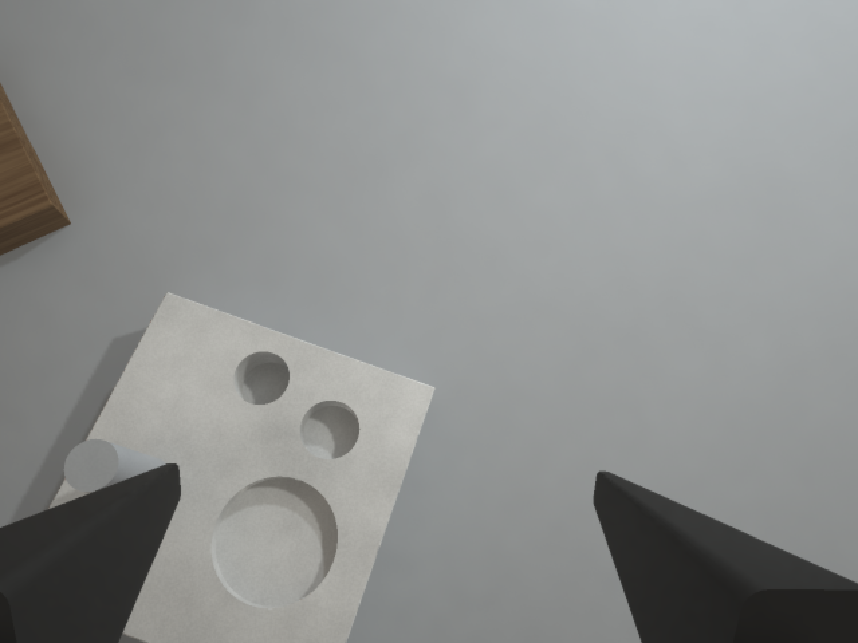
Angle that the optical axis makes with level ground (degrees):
70°
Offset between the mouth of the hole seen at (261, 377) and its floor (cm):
1.7 centimetres
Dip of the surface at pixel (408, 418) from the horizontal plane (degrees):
0°
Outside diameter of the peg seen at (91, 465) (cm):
1.5 centimetres
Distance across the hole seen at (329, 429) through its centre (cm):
2.3 centimetres
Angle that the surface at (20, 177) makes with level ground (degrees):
0°
